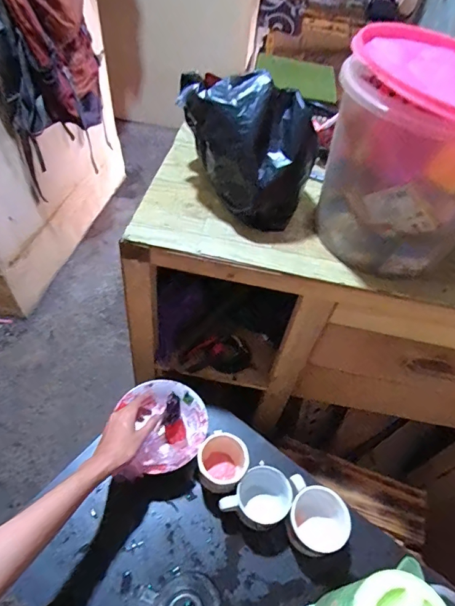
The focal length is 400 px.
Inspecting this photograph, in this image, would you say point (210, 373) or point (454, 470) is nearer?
point (210, 373)

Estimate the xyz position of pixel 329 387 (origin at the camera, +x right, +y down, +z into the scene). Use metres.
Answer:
(0.208, 0.172, 0.810)

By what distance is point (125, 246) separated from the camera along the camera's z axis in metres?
0.576

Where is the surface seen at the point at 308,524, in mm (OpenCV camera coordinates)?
(127, 349, 625)

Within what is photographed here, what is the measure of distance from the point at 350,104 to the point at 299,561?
649 millimetres

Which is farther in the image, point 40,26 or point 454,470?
point 40,26

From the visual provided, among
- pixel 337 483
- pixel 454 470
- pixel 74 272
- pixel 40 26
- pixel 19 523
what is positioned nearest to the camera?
pixel 19 523

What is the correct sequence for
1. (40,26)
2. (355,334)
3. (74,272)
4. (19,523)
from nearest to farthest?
1. (19,523)
2. (355,334)
3. (40,26)
4. (74,272)

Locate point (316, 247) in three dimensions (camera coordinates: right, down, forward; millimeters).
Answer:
(139, -87, 623)

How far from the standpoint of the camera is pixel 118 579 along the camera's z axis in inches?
22.20

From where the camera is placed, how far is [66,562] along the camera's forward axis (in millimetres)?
570

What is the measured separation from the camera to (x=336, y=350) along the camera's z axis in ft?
2.332

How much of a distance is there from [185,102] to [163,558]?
69.8 centimetres

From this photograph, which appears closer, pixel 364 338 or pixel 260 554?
pixel 260 554

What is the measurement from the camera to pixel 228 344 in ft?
2.709

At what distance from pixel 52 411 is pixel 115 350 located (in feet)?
1.038

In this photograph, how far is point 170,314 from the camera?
31.94 inches

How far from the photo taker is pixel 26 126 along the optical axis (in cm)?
139.9

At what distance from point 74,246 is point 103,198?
38.8 centimetres

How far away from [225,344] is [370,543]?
417 mm

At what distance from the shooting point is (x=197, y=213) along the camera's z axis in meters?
0.645

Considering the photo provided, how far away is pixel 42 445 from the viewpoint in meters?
1.408

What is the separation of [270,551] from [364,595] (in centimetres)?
20.7
